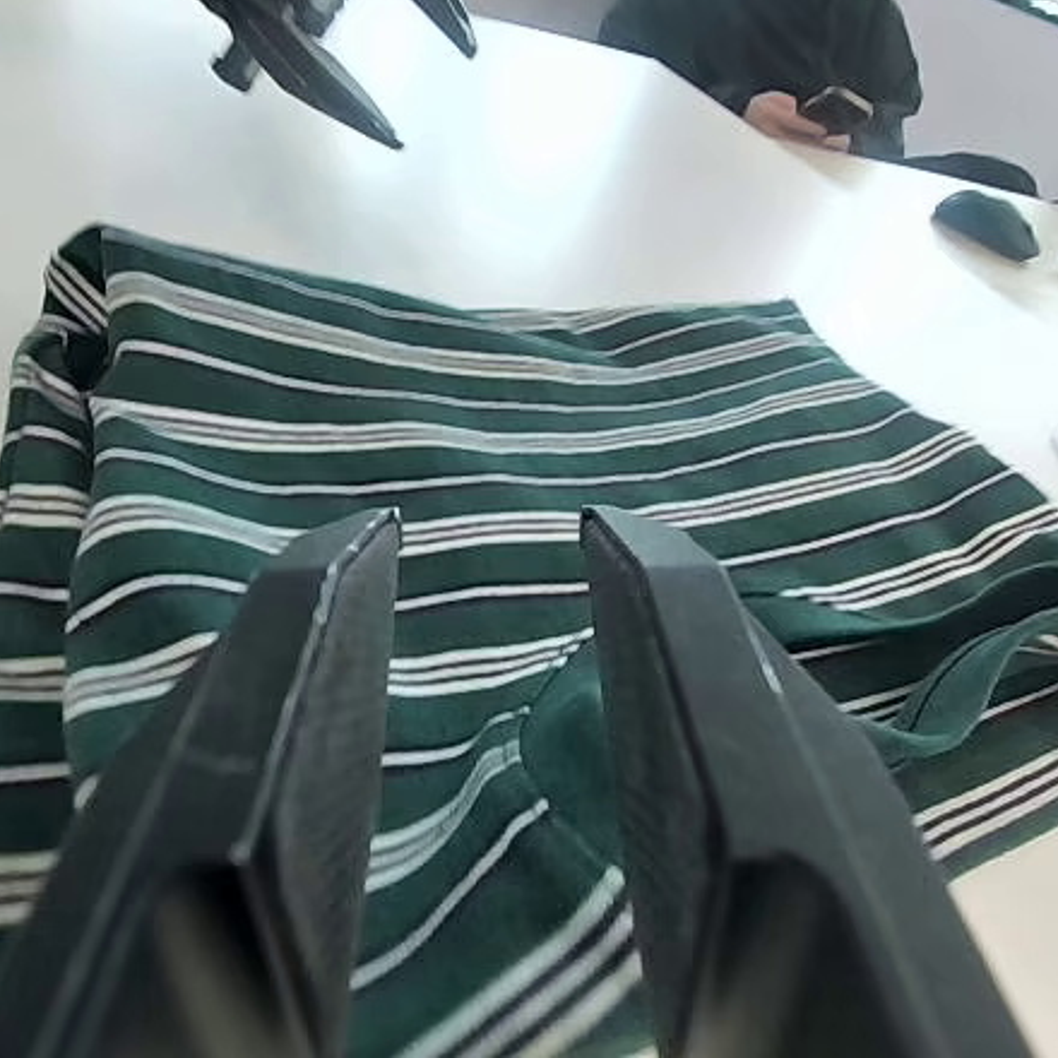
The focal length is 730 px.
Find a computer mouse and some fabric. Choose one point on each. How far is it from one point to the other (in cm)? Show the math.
Computer mouse: pixel (982, 217), depth ≈ 67.3 cm
Fabric: pixel (207, 407), depth ≈ 20.1 cm
Gap across the image ≈ 59.5 cm
Depth gap = 67.3 - 20.1 = 47.2 cm
Total distance = √(gap across the image² + depth gap²) = √(59.5² + 47.2²) = 75.9 cm
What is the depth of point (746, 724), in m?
0.06
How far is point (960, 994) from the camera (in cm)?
4.4
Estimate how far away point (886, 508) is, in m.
0.25
